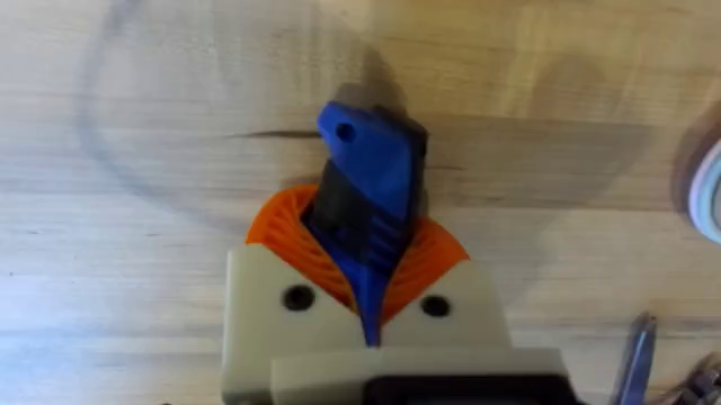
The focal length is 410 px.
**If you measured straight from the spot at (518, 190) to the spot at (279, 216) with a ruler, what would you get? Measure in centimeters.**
11.6 centimeters

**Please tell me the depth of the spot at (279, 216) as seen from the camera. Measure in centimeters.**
17.7 centimeters

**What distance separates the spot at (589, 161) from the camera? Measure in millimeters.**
200 millimeters

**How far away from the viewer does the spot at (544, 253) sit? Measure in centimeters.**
22.4 centimeters

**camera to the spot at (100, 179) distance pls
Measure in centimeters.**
18.4 centimeters

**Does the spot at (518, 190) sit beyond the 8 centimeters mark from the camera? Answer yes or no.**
yes

